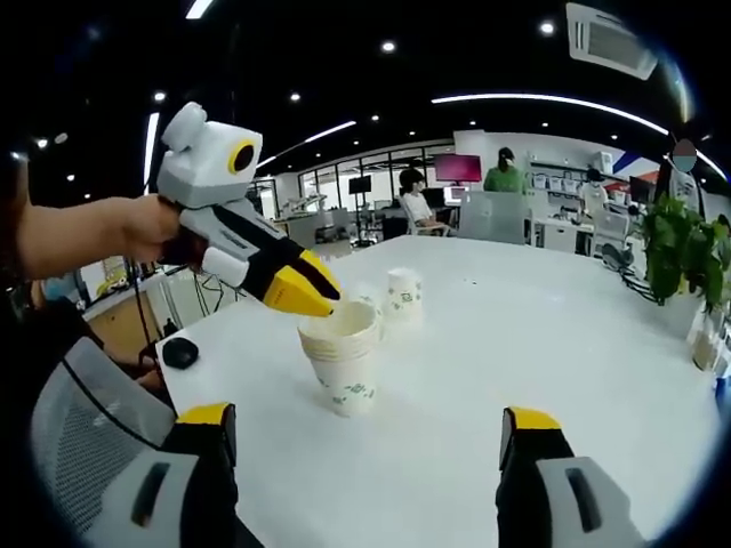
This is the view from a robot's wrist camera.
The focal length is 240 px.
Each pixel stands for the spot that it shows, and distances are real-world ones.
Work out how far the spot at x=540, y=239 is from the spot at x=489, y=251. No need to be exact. ~2.0 meters
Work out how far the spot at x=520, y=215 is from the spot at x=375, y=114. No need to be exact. ~3.5 meters
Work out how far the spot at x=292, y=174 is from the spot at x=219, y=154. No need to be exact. ~5.9 meters
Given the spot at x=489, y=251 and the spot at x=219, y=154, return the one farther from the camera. The spot at x=489, y=251
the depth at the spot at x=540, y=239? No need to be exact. ~2.1 meters
